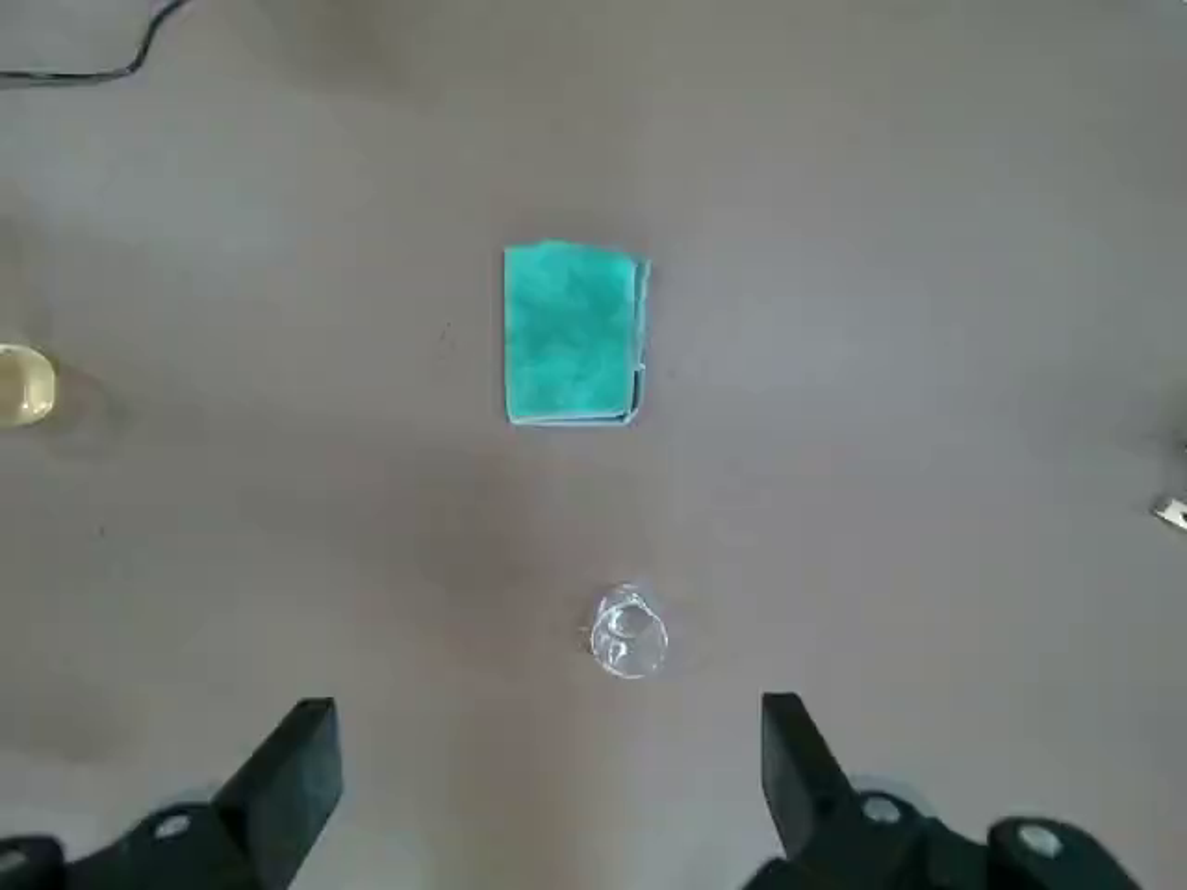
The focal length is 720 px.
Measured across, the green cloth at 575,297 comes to 4.5 inches.
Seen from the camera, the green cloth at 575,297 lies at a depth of 23.1 inches.
